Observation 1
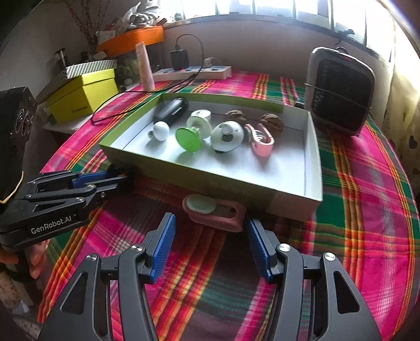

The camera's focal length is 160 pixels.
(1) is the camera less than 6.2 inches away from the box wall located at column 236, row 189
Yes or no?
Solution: yes
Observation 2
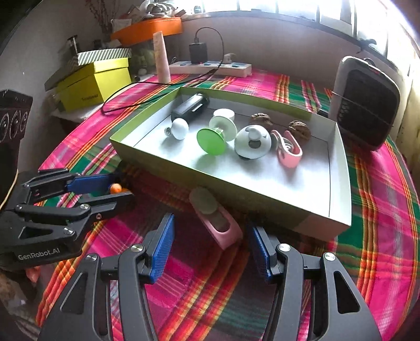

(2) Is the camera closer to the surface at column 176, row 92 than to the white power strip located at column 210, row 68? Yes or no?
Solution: yes
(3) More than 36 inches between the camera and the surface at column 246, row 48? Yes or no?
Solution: no
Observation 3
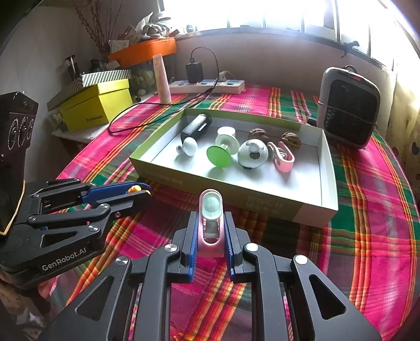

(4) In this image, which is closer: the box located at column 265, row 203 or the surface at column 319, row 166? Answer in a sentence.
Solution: Of the box located at column 265, row 203 and the surface at column 319, row 166, the camera is closer to the box located at column 265, row 203.
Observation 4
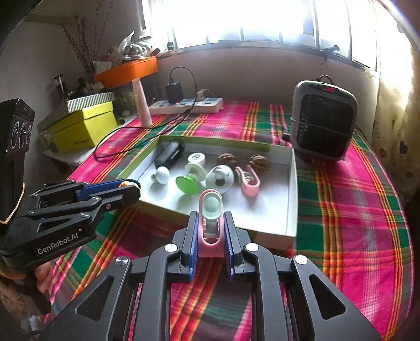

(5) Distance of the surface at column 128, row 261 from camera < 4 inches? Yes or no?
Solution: yes
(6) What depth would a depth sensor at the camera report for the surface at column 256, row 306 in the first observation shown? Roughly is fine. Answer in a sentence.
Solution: Relative to the camera, the surface at column 256, row 306 in the first observation shown sits at a depth of 3 inches.
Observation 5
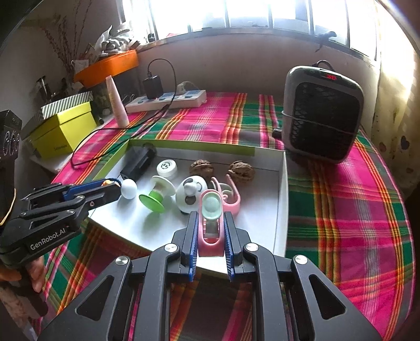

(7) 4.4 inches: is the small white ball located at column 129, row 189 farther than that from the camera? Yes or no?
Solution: yes
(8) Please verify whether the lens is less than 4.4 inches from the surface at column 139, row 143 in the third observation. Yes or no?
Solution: no
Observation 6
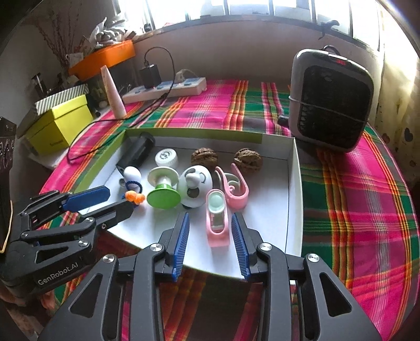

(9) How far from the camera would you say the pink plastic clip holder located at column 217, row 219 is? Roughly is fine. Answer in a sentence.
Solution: The pink plastic clip holder located at column 217, row 219 is at a depth of 5 inches.
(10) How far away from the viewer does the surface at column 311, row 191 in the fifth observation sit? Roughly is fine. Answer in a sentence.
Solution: The scene depth at the surface at column 311, row 191 in the fifth observation is 7 inches.
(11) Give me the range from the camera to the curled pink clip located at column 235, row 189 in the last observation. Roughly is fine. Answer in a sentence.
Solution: The camera sees the curled pink clip located at column 235, row 189 in the last observation at a depth of 6 inches.
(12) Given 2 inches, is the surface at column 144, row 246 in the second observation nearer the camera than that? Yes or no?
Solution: no
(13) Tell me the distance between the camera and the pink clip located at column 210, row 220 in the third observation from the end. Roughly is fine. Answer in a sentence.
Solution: From the look of it, the pink clip located at column 210, row 220 in the third observation from the end is 4 inches from the camera.
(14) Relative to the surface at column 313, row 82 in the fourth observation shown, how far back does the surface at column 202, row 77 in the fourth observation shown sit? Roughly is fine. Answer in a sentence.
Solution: The surface at column 202, row 77 in the fourth observation shown is more remote from the camera than the surface at column 313, row 82 in the fourth observation shown by 14 inches.
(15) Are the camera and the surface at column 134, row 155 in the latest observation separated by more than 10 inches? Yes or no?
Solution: no
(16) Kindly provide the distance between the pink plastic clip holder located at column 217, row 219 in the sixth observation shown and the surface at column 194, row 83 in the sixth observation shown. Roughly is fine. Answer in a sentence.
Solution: A string stretched from the pink plastic clip holder located at column 217, row 219 in the sixth observation shown to the surface at column 194, row 83 in the sixth observation shown would measure 14 inches.
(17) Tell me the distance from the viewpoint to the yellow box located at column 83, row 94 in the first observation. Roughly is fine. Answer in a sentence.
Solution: The photo places the yellow box located at column 83, row 94 in the first observation at a depth of 12 inches.
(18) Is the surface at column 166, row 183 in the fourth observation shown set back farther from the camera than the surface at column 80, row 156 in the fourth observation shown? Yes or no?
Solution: no
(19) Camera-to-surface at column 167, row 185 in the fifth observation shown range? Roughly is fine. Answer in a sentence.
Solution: The surface at column 167, row 185 in the fifth observation shown has a depth from the camera of 7 inches.
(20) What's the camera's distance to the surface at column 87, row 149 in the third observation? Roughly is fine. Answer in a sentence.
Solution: The range from the camera to the surface at column 87, row 149 in the third observation is 12 inches.
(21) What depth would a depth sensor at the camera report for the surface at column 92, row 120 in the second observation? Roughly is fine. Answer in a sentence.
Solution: The distance from the camera to the surface at column 92, row 120 in the second observation is 11 inches.
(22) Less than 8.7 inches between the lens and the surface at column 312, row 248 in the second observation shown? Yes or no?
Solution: yes
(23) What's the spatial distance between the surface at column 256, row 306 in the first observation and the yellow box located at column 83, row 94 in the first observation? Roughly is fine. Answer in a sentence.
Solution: The segment joining the surface at column 256, row 306 in the first observation and the yellow box located at column 83, row 94 in the first observation has a length of 22 inches.
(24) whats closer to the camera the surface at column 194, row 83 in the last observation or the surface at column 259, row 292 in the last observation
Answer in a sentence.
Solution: Depth-wise, of the surface at column 194, row 83 in the last observation and the surface at column 259, row 292 in the last observation, the nearer is the surface at column 259, row 292 in the last observation.
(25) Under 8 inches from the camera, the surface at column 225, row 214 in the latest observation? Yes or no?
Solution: yes
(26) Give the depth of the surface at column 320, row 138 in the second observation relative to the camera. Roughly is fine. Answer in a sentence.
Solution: The camera sees the surface at column 320, row 138 in the second observation at a depth of 7 inches.
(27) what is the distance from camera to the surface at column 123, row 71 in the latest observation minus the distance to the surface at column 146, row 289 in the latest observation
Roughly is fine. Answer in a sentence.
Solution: Relative to the surface at column 146, row 289 in the latest observation, the surface at column 123, row 71 in the latest observation is further back by 16 inches.
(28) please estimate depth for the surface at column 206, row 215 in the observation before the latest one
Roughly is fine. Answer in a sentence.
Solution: The distance from the camera to the surface at column 206, row 215 in the observation before the latest one is 4 inches.
